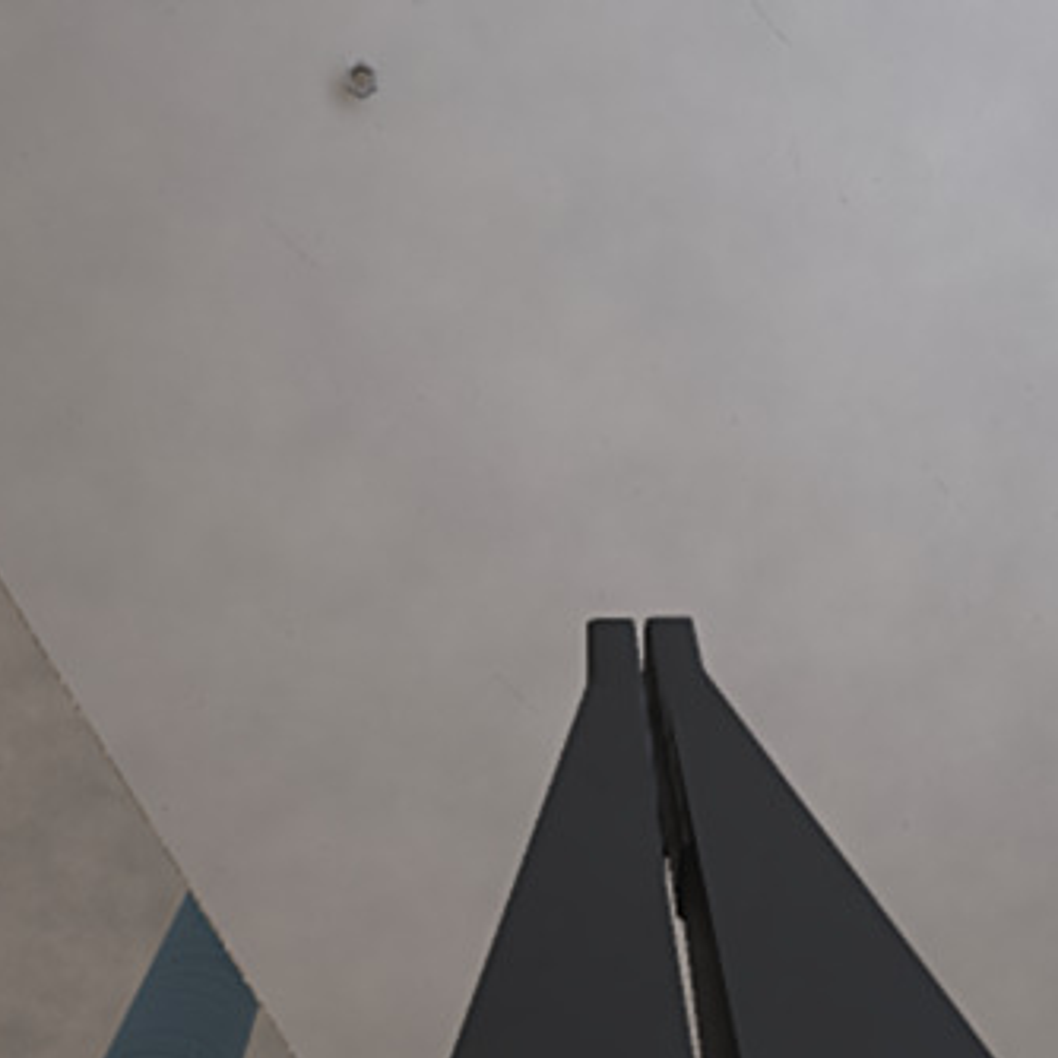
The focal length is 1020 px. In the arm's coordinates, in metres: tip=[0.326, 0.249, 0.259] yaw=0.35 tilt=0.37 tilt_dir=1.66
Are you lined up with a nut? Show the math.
Nut: at (369, 71)
Where the gripper would land: (510, 466)
Offset right in the image ≈ -0.043 m
Offset up in the image ≈ 0.136 m
Image right, in the arm's axes = (cos(yaw), sin(yaw)) = (cos(0.35), sin(0.35)) = (0.939, 0.343)
Image up, in the arm's axes = (-sin(yaw), cos(yaw)) = (-0.343, 0.939)
Move = offset right × image right + offset up × image up = -0.043 × (0.939, 0.343) + 0.136 × (-0.343, 0.939) = (-0.087, 0.113) m
Target = tip + move = (0.326, 0.249) + (-0.087, 0.113) = (0.239, 0.362) m
Distance to move = √((-0.087)² + 0.113²) = 0.143 m
Lined up (within 0.02 m)? 0.143 ≥ 0.02, so no
